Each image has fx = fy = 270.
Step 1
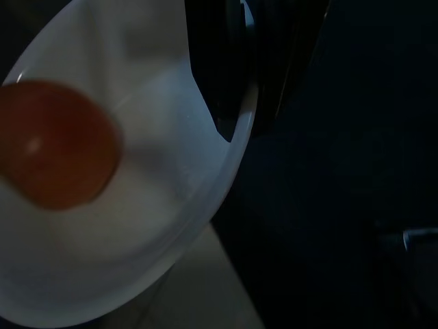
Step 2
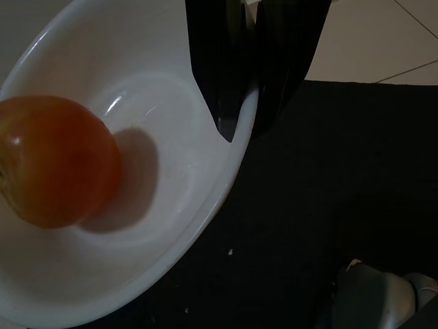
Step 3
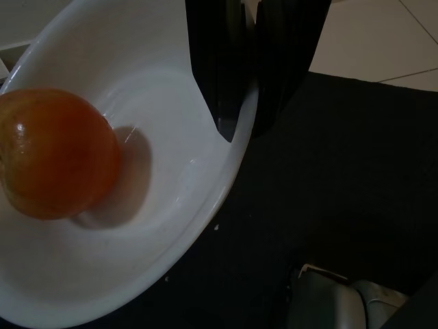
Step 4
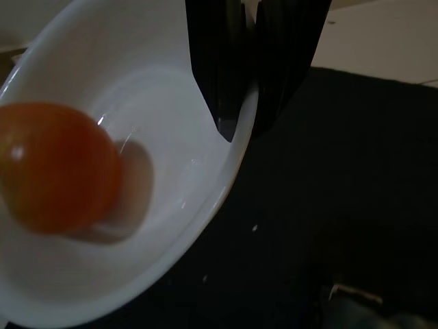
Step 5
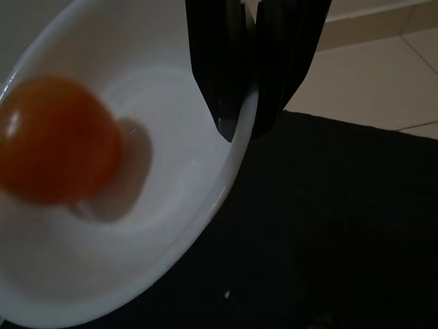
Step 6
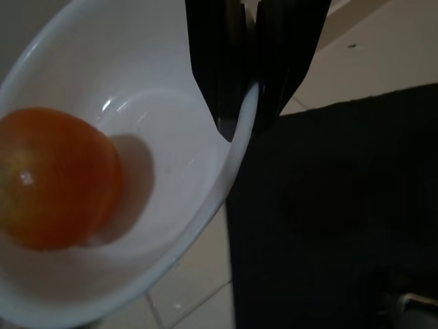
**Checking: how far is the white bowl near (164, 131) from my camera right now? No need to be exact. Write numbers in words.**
Fifteen centimetres

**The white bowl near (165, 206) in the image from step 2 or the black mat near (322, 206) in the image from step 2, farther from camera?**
The black mat

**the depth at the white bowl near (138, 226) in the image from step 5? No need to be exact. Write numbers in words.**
Thirteen centimetres

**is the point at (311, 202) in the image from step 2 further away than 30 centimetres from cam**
Yes

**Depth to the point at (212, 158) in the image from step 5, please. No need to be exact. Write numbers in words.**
Twelve centimetres

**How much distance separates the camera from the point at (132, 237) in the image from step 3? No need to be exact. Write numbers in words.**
Thirteen centimetres

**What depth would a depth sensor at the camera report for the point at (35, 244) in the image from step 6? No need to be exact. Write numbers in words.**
Eleven centimetres

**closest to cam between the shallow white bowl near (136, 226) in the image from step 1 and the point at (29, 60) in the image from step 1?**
The shallow white bowl near (136, 226) in the image from step 1

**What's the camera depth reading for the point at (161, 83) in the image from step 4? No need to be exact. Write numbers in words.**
Fifteen centimetres

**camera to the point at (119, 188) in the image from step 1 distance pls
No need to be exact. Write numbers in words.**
Fourteen centimetres

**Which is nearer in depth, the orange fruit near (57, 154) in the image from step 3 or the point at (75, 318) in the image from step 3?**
The point at (75, 318) in the image from step 3

